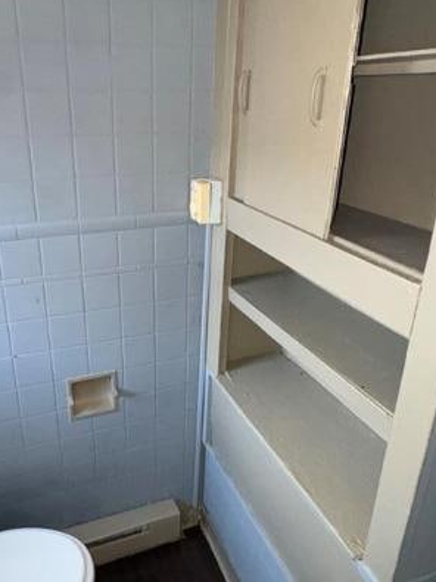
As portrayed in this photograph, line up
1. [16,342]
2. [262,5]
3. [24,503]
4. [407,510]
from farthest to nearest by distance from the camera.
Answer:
[24,503], [16,342], [262,5], [407,510]

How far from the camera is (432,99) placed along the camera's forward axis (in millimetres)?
1166

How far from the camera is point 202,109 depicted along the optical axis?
126 cm

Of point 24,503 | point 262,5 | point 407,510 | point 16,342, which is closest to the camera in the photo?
point 407,510

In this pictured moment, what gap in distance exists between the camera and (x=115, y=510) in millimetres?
1701

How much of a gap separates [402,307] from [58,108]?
0.93m

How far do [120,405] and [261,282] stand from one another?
0.64m

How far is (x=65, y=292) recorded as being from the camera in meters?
1.28

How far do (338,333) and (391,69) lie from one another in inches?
25.0

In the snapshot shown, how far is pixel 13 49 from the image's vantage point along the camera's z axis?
1003 mm

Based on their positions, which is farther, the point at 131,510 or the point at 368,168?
the point at 131,510

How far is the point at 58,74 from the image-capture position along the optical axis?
3.49 feet

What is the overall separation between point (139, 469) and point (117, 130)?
1.21 meters

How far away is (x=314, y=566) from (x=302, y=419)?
360 mm

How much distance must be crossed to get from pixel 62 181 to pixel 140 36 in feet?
1.41

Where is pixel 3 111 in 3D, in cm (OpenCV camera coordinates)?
(-54, -45, 104)

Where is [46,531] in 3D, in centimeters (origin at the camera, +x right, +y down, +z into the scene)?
(-51, 70, 127)

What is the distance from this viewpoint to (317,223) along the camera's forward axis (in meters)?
0.97

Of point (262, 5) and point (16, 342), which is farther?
point (16, 342)

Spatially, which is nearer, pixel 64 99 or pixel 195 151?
pixel 64 99

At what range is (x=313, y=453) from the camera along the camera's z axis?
1.23m

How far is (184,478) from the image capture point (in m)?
1.78

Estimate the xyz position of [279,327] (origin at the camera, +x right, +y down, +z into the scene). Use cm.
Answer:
(15, 9, 121)
